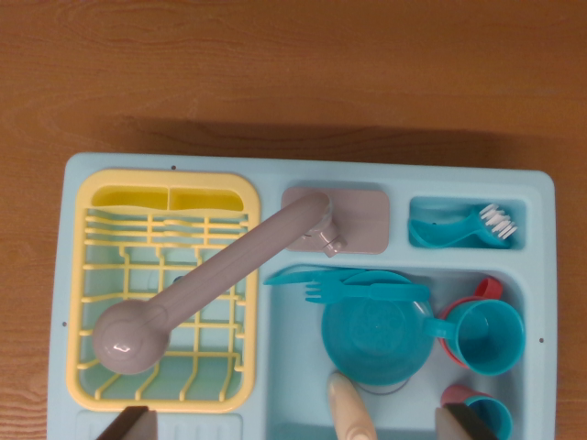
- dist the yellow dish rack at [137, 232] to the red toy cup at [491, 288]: 0.299 m.
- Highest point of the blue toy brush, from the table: 0.109 m.
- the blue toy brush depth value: 0.456 m.
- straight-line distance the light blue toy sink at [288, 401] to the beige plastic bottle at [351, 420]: 0.104 m.
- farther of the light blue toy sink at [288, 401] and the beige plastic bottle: The light blue toy sink.
